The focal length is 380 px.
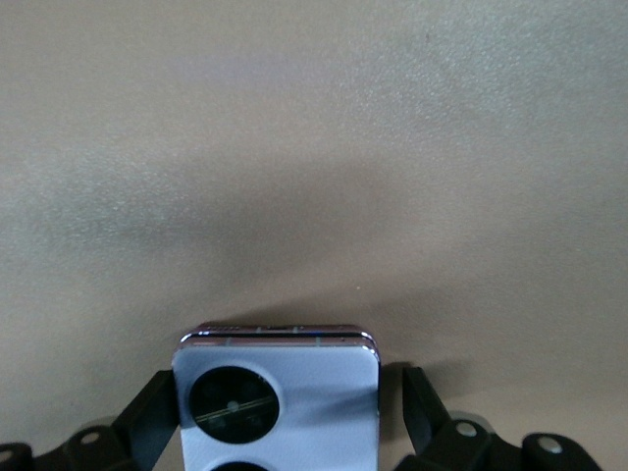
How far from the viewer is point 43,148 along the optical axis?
132 mm

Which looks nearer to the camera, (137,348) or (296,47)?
(296,47)

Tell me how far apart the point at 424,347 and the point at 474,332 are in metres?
0.019

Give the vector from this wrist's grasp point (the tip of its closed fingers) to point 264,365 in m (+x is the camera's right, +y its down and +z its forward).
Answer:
(-0.007, -0.015, -0.033)

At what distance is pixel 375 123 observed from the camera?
12.5cm

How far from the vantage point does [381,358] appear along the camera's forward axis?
0.144m

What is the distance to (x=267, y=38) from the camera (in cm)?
12.1

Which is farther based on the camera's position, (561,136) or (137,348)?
(137,348)

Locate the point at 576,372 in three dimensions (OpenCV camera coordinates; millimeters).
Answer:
(98, 51, 142)

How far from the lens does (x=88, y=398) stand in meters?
0.154

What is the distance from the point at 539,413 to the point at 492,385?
23 mm

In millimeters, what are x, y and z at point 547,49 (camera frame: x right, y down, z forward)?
(72, -59, 118)

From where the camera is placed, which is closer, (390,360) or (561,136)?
(561,136)

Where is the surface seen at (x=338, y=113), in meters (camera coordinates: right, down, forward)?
(0.007, -0.041, 0.125)

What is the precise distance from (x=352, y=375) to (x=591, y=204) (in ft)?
0.329

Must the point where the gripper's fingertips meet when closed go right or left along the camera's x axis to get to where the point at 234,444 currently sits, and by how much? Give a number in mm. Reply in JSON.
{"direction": "left", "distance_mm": 19}

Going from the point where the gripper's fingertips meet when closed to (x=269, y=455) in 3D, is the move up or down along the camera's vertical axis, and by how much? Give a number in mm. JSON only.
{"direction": "down", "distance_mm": 21}

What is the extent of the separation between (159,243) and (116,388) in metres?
0.065

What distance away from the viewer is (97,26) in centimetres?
12.3

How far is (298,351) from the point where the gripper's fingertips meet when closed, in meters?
0.040

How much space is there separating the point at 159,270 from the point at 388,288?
0.277ft

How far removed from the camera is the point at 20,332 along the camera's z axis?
0.148m

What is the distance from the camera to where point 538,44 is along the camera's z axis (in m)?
0.118

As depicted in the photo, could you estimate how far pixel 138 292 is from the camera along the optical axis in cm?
14.2

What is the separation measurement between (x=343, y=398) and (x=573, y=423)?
0.093 metres
